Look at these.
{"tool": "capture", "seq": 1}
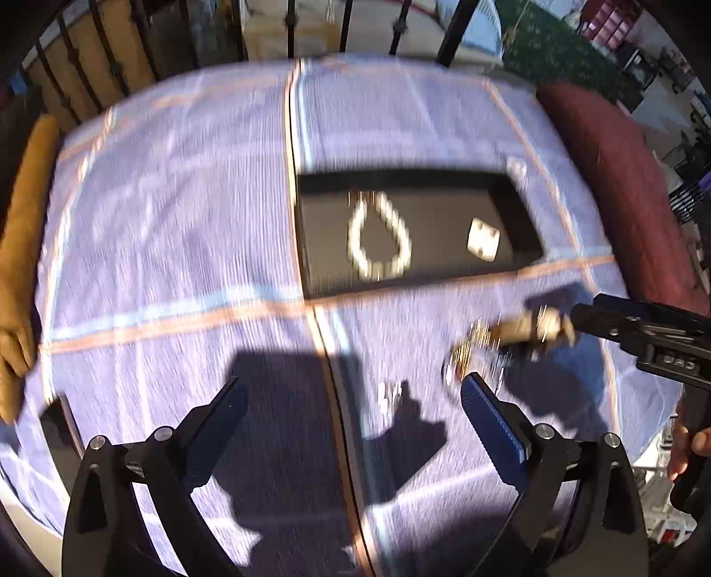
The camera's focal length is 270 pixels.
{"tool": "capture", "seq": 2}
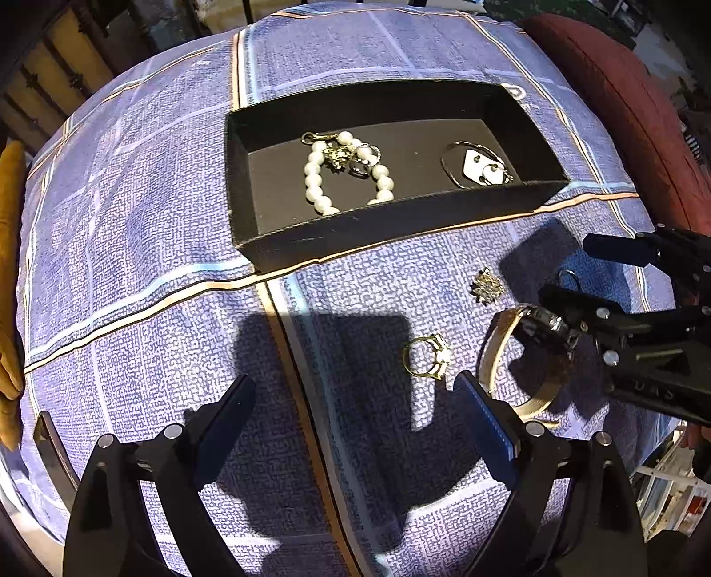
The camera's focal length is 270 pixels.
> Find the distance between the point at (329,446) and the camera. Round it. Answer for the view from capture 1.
approx. 17 centimetres
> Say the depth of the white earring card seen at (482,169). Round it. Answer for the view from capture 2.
approx. 16 centimetres
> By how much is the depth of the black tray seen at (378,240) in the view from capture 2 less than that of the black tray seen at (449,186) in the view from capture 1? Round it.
8 centimetres
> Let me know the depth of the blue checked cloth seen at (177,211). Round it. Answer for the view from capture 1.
approx. 20 centimetres
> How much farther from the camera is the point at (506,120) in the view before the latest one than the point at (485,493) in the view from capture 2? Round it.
18 centimetres
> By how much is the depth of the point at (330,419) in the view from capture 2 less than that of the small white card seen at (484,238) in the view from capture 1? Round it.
10 centimetres
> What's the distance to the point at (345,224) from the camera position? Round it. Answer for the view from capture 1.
approx. 22 centimetres
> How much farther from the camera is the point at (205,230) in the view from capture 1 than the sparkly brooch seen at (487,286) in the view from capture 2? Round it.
6 centimetres
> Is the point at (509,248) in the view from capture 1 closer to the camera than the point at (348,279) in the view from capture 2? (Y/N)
N
